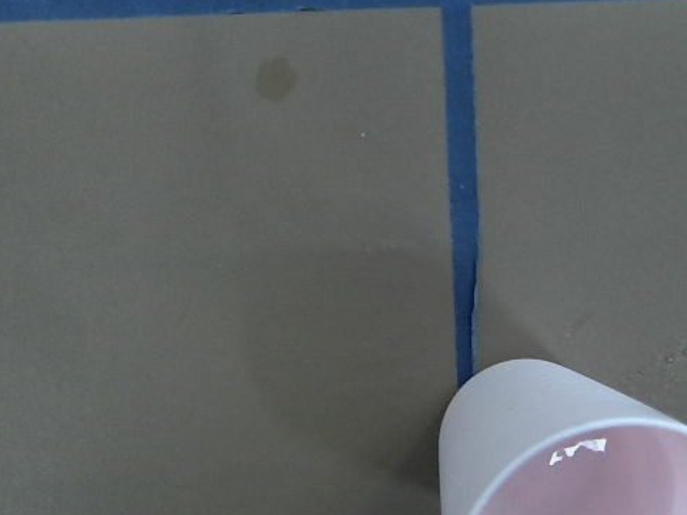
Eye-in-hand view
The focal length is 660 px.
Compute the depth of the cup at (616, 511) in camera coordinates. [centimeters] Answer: 21.6 cm
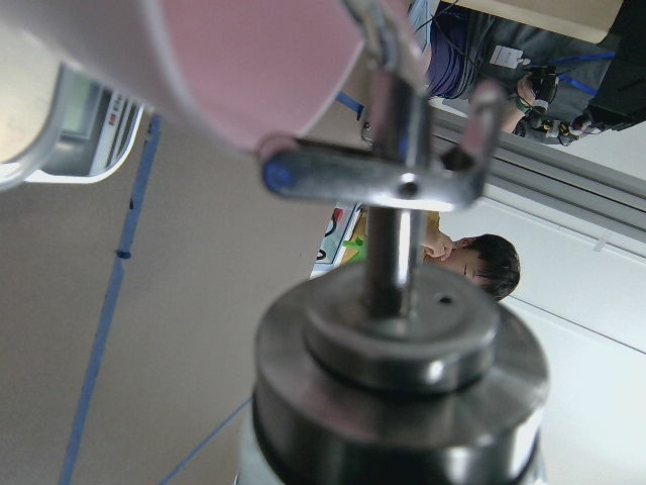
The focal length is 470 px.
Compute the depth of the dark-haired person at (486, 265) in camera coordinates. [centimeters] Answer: 139.3 cm
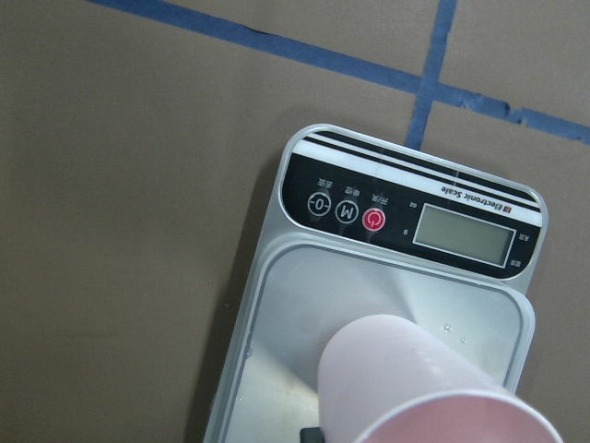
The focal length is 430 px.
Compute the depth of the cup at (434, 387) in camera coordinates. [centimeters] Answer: 13.8 cm
